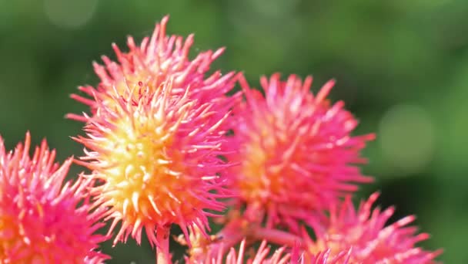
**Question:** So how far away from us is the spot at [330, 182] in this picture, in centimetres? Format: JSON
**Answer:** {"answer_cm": 21.4}

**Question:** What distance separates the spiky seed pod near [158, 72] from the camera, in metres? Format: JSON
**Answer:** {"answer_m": 0.174}

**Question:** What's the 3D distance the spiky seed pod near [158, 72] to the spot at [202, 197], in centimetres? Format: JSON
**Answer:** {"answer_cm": 2.6}

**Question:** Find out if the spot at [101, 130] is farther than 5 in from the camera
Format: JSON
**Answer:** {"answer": true}

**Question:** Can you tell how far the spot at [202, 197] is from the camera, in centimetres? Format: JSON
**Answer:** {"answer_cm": 15.9}

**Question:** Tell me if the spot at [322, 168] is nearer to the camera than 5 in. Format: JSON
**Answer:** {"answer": false}

